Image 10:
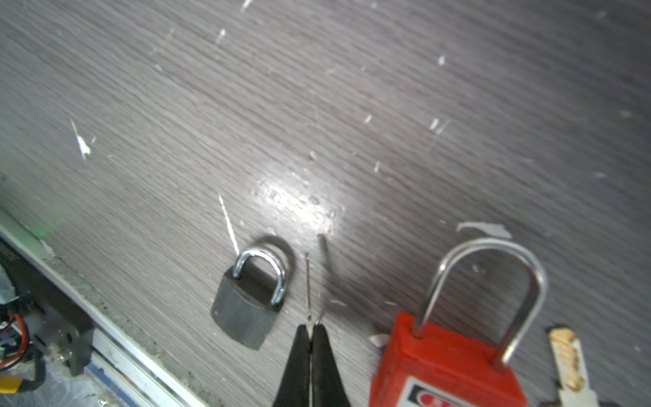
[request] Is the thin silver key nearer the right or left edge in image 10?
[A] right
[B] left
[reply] [A]
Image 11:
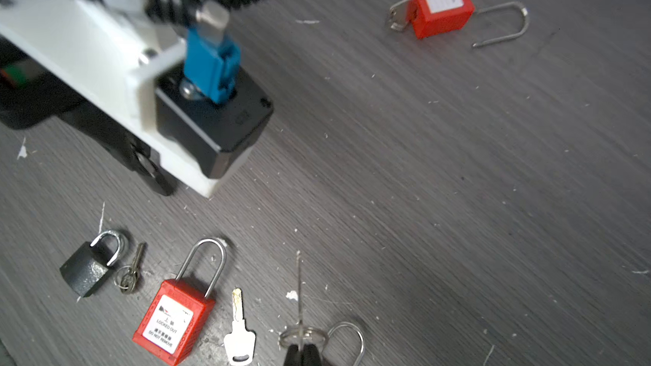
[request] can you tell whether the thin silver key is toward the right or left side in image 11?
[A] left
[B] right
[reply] [A]
